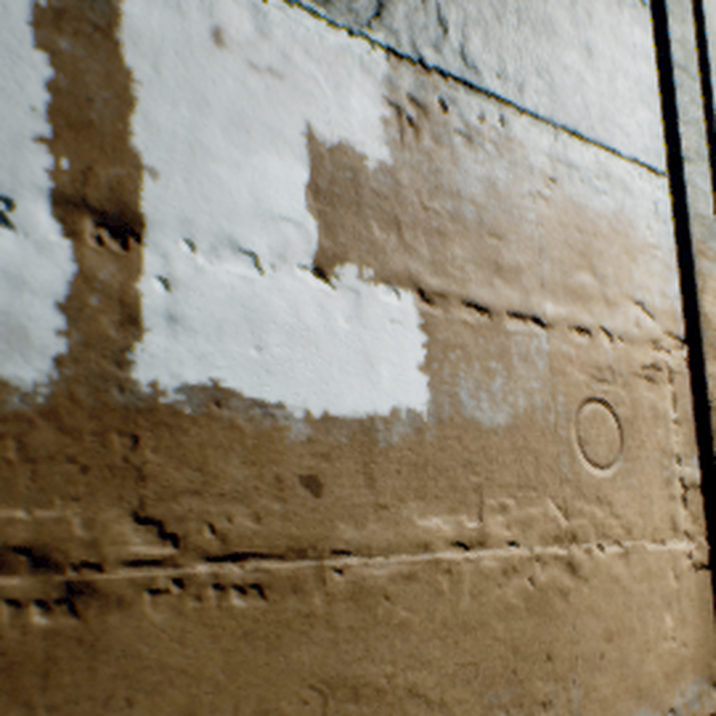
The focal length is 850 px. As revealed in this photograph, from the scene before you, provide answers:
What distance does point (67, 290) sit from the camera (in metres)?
0.91

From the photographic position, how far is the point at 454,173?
1.25 meters

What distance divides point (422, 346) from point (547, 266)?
0.99ft

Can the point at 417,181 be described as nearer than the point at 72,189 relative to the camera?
No

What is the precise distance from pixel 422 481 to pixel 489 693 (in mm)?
292

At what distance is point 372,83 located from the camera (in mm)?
1199

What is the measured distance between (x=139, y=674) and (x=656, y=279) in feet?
3.52

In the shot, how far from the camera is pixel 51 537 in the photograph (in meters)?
0.83

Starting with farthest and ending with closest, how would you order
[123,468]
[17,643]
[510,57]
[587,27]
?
[587,27], [510,57], [123,468], [17,643]

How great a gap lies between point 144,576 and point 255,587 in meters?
0.12

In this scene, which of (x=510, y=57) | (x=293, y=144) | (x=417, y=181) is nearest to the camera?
(x=293, y=144)

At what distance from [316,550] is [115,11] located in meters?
0.59

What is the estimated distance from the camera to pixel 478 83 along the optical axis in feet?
4.34

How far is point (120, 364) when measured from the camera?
913mm

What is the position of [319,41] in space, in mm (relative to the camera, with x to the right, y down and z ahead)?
(-31, -379, 1166)

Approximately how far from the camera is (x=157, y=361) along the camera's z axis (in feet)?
3.06

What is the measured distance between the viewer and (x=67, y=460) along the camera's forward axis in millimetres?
859

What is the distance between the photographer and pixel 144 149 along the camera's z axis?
0.99m

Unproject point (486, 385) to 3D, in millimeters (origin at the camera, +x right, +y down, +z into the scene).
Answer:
(183, 42, 1180)

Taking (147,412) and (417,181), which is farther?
(417,181)

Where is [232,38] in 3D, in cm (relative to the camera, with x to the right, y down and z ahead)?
(-13, -35, 109)

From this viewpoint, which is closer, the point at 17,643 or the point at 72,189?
the point at 17,643

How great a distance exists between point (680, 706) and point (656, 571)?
0.75 feet
